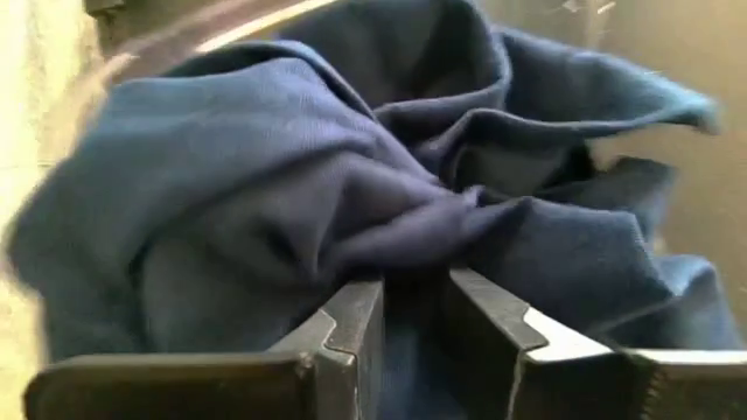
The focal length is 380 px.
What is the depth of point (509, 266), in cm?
9.6
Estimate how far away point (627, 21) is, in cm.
20.4
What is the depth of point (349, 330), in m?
0.07
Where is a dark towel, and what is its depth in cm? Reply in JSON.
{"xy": [364, 145], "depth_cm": 9.1}
